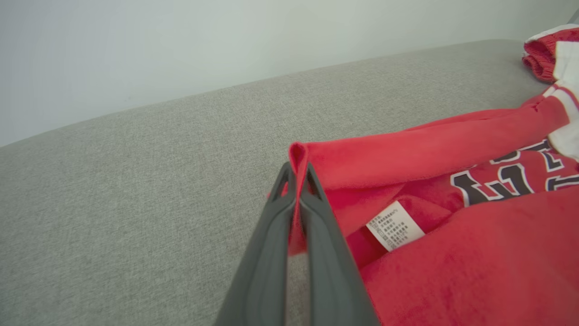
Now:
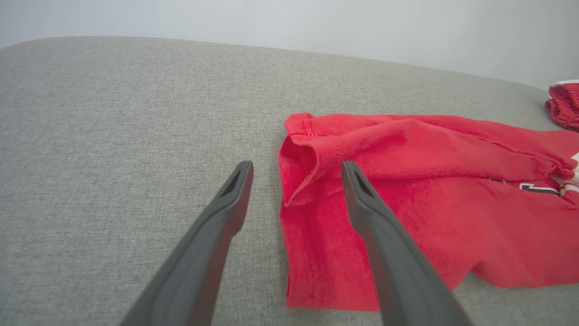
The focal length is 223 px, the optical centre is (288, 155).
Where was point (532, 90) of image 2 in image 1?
[506, 46]
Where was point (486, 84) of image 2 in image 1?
[462, 57]
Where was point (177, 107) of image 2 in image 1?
[149, 226]
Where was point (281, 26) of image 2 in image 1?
[233, 53]
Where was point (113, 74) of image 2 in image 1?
[61, 201]
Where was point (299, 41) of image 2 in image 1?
[257, 62]
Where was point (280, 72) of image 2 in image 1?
[253, 124]
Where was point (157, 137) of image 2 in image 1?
[139, 285]
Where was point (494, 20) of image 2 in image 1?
out of view
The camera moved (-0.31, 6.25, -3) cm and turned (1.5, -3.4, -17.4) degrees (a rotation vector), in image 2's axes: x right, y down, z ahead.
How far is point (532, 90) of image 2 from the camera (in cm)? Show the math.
In image 1: (506, 46)
Lens distortion: too large to triangulate
Depth by eye ~ 38.5 cm
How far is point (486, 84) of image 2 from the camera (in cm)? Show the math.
In image 1: (462, 57)
Lens distortion: too large to triangulate
Depth by eye ~ 35.4 cm
